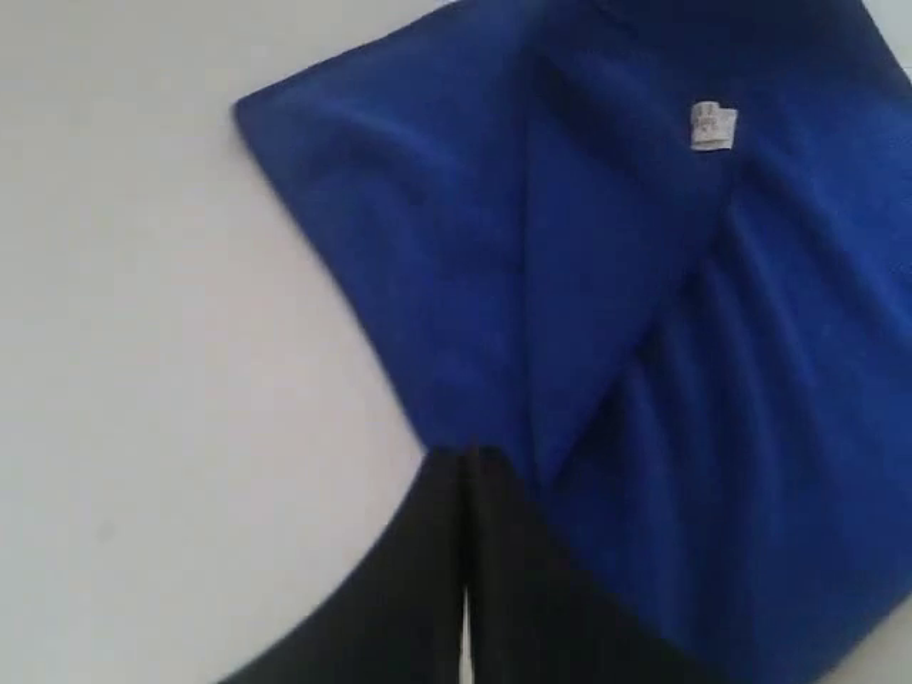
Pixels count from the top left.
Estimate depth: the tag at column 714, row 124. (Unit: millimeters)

325

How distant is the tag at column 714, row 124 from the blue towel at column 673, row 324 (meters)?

0.104

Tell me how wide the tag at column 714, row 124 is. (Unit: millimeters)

20

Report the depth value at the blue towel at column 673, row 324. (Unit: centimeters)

28.6

